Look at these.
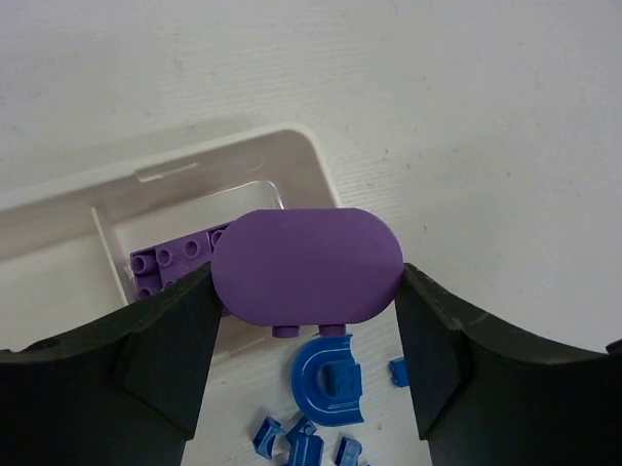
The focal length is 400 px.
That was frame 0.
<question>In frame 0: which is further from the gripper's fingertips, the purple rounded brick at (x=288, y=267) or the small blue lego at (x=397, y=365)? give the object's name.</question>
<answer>small blue lego</answer>
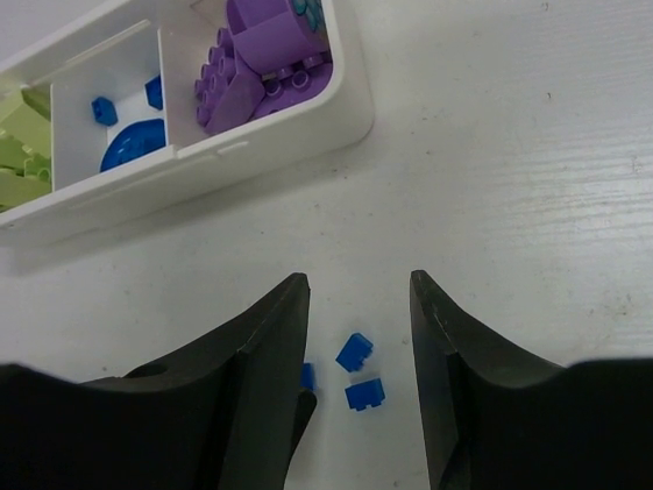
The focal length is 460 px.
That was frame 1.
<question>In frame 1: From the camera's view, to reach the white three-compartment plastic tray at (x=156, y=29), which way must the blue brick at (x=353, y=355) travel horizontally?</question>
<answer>left</answer>
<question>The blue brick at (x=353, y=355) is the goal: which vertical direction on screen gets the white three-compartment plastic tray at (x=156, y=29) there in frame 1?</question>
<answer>down</answer>
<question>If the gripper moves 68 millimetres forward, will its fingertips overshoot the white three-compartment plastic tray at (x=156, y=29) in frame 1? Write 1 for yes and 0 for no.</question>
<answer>0</answer>
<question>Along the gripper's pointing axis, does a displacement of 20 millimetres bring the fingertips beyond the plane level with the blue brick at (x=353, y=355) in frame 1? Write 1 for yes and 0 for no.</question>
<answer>1</answer>
